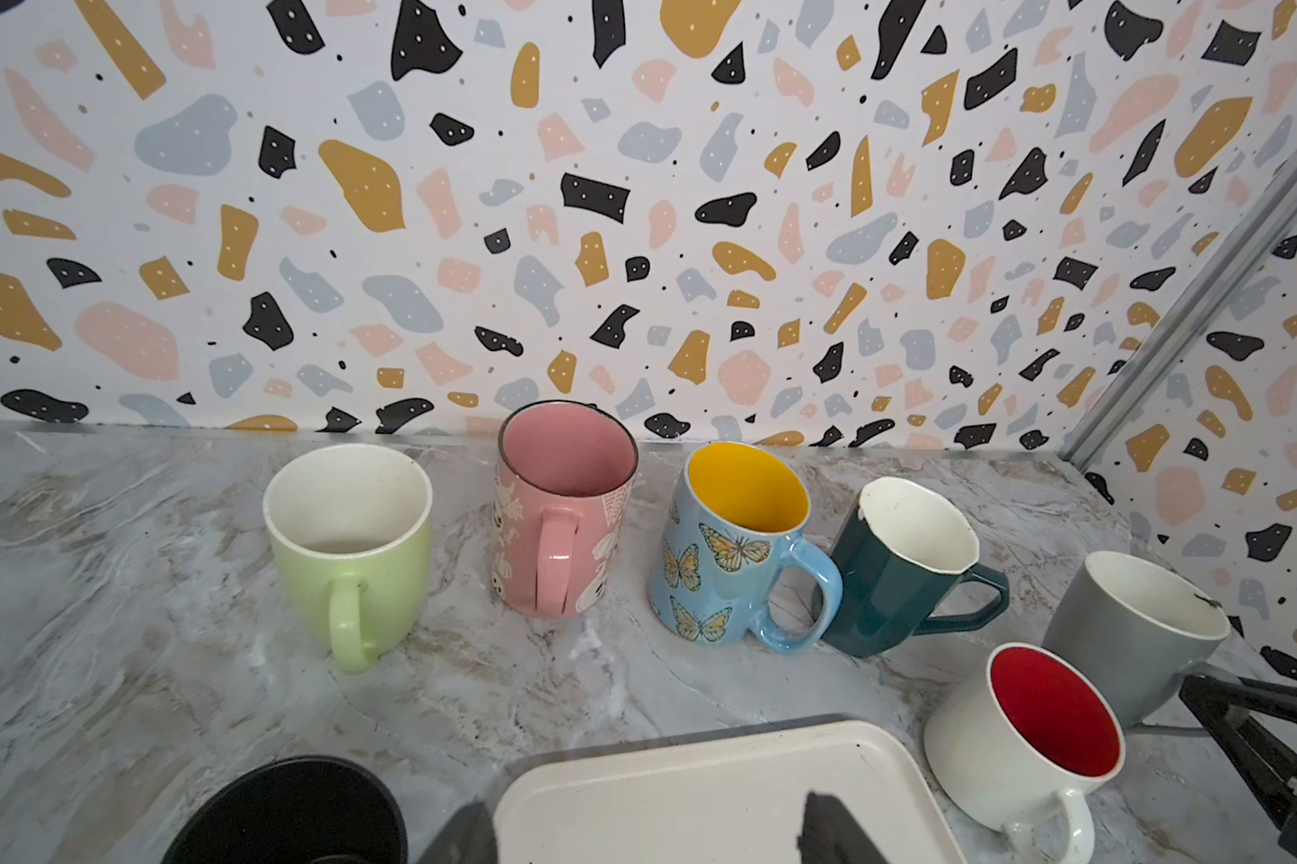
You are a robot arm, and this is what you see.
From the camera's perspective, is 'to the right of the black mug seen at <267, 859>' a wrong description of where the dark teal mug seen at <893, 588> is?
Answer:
no
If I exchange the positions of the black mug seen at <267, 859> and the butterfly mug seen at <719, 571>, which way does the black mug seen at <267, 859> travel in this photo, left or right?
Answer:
right
